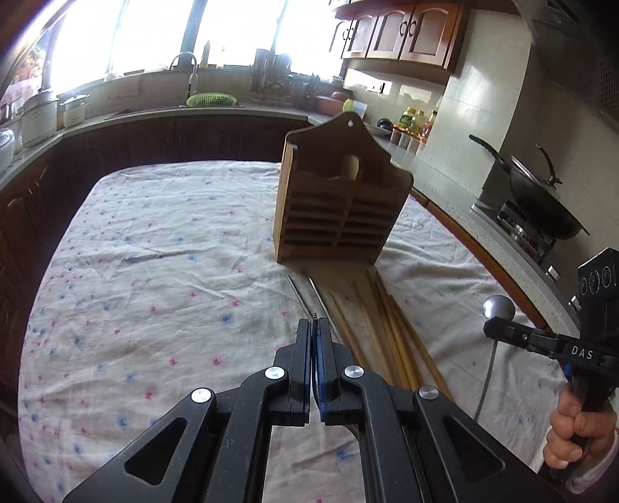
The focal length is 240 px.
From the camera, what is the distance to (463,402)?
0.651 feet

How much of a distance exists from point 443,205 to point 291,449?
60.5 centimetres

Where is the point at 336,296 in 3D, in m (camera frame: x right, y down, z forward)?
(0.027, 0.038, 0.280)

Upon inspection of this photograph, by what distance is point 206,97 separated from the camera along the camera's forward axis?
966 mm

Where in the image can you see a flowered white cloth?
(154,279)

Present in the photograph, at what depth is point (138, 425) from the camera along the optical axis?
0.12 m

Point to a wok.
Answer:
(541, 202)

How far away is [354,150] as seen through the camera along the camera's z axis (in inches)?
10.89

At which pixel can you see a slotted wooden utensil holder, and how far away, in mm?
[340,204], 263 mm

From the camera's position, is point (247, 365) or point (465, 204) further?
point (465, 204)

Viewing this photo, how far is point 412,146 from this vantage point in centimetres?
99.4

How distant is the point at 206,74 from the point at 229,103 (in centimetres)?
43.0

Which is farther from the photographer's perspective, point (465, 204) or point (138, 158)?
point (138, 158)

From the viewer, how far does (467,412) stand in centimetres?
18.9

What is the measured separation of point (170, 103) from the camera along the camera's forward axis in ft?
3.58

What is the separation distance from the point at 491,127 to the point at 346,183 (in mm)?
830

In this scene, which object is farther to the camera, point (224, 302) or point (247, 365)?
point (224, 302)

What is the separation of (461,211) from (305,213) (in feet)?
1.48

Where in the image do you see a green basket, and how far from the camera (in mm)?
(210, 100), 981 mm

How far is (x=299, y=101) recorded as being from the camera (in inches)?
56.74

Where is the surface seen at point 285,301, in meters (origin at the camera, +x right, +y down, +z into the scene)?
(-0.030, 0.040, 0.256)
